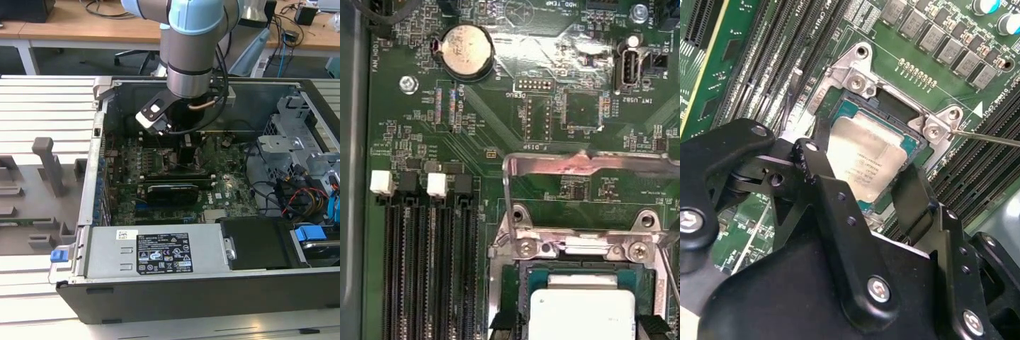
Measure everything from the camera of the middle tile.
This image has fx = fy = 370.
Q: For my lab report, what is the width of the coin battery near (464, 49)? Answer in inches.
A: 0.9 inches
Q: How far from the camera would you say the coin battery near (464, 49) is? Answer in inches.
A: 5.9 inches
